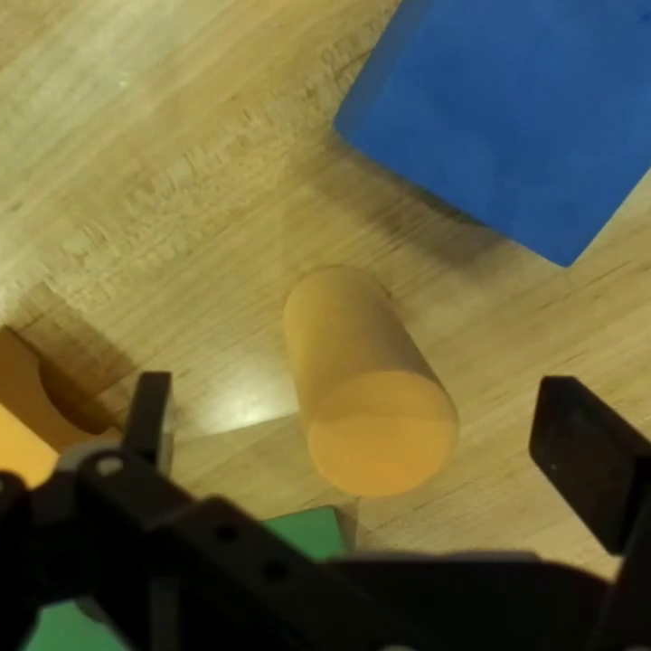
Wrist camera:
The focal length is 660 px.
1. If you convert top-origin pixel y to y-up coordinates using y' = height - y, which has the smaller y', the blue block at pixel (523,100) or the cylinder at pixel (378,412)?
The cylinder.
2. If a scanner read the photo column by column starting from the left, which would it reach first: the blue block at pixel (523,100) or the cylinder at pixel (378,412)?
The cylinder.
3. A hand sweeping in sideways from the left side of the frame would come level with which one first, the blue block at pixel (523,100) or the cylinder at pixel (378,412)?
The cylinder.
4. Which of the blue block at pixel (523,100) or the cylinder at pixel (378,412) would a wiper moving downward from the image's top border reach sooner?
The blue block.
